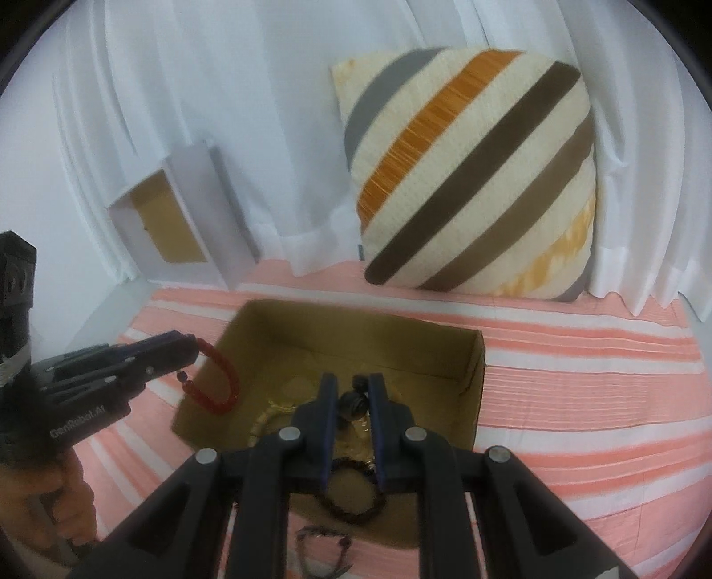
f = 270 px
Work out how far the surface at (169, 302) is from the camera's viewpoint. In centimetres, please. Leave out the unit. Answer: 58.9
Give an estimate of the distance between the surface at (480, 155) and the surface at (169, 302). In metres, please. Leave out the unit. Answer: 0.725
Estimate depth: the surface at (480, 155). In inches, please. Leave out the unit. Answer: 10.8
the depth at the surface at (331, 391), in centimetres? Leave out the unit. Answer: 10.1
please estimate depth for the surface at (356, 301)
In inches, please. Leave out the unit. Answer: 17.7
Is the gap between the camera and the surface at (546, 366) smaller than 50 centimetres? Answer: Yes
